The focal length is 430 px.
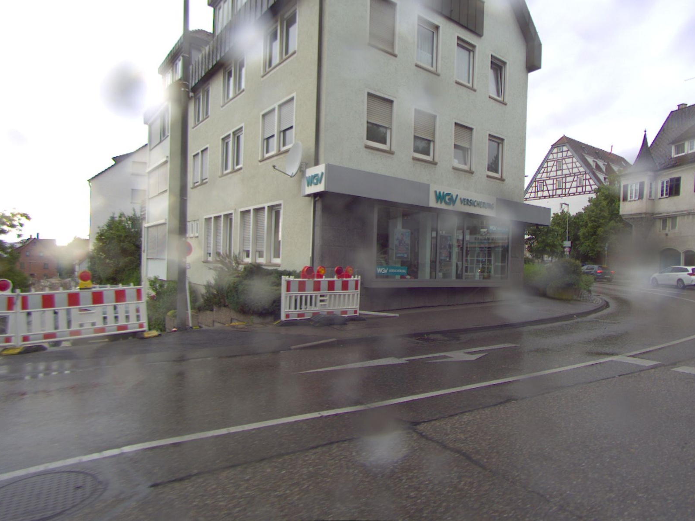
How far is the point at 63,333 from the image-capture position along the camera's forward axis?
808 cm

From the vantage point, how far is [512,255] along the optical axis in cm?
1654

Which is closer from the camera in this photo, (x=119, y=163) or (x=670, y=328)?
(x=670, y=328)

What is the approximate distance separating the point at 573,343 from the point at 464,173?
9411mm

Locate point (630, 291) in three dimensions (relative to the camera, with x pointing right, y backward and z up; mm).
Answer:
(26111, -39376, -2789)

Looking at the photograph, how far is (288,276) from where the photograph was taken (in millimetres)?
10130

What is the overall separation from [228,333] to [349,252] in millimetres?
3831

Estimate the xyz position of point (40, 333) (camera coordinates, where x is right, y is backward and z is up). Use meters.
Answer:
(-5.60, -7.79, -1.27)

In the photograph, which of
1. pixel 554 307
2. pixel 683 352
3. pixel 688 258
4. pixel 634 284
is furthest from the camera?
pixel 634 284

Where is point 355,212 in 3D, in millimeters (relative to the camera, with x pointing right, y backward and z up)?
(225, -11875, 1290)

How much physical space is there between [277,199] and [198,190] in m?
7.57

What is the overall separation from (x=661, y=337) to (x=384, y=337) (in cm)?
607

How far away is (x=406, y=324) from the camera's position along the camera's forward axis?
34.0ft

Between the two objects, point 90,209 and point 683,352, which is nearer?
point 683,352

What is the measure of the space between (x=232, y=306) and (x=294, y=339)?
2836 millimetres

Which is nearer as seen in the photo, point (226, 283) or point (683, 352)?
point (683, 352)

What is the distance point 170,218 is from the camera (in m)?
21.4

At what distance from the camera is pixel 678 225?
114 ft

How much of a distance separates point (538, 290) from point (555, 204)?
53.4m

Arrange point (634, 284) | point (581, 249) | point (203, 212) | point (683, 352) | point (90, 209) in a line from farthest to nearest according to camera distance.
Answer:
point (581, 249)
point (90, 209)
point (634, 284)
point (203, 212)
point (683, 352)

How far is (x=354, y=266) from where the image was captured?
1102cm

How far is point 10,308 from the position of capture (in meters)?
7.66

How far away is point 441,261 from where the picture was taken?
581 inches
